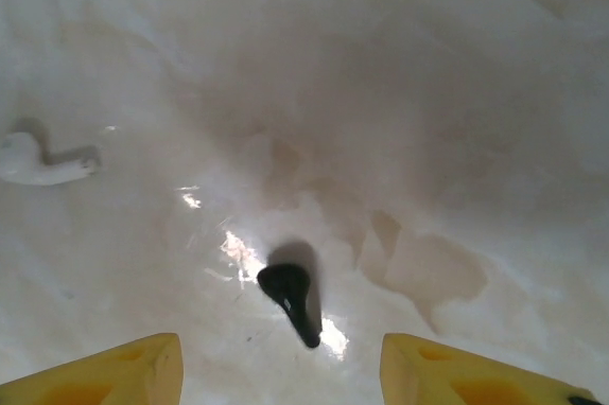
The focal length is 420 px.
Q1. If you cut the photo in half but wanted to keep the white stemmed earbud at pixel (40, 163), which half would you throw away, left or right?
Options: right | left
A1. right

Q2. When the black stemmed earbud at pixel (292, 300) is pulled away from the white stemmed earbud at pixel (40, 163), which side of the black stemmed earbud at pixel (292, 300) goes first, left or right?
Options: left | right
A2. right

